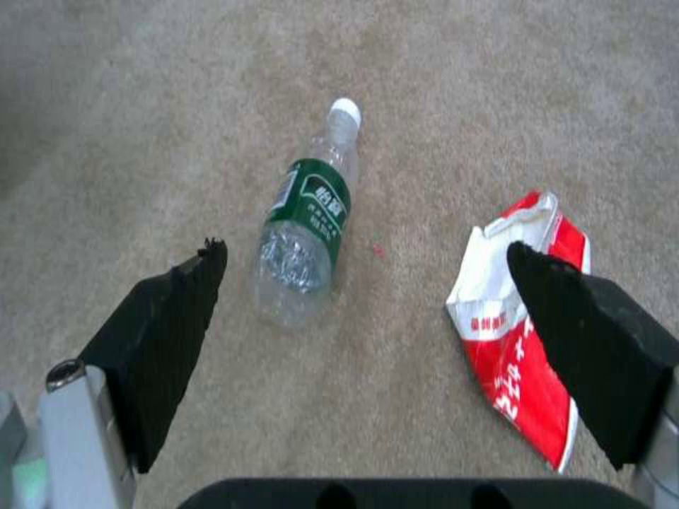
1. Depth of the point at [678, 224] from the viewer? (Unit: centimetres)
Its depth is about 31.9 cm.
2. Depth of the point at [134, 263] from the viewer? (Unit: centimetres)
Its depth is about 28.9 cm.
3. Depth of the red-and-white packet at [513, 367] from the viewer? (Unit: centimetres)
Its depth is about 24.3 cm.
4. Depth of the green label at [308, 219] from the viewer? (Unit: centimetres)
Its depth is about 23.4 cm.
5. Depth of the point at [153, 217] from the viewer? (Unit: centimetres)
Its depth is about 30.8 cm.
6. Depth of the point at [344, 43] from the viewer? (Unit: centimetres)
Its depth is about 42.2 cm.
